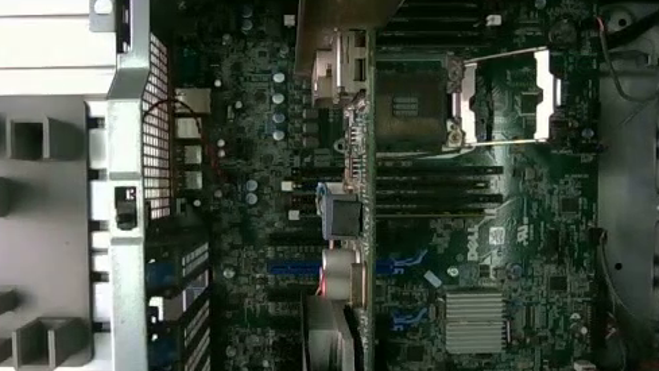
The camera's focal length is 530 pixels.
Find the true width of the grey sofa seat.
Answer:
I don't see any grey sofa seat in this image.
